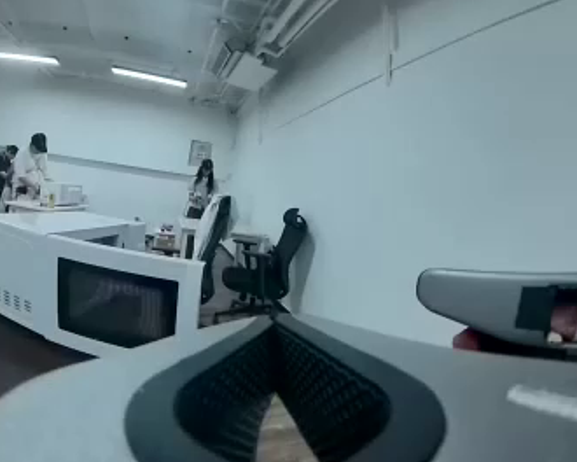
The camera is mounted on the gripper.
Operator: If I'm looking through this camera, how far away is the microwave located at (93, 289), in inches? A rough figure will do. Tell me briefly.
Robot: From where the picture was taken, the microwave located at (93, 289) is about 18 inches away.
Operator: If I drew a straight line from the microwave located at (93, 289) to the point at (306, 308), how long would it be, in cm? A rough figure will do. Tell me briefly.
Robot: The Euclidean distance from the microwave located at (93, 289) to the point at (306, 308) measures 213 centimeters.
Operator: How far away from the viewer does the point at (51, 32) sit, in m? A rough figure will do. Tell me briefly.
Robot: The depth of the point at (51, 32) is 2.61 meters.
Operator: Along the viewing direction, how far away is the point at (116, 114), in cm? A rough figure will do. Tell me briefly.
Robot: The distance between the lens and the point at (116, 114) is 439 centimeters.
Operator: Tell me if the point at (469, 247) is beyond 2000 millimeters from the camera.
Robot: No
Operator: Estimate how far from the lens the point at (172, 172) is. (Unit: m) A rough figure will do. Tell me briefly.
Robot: In camera coordinates, the point at (172, 172) has a depth of 5.13 meters.
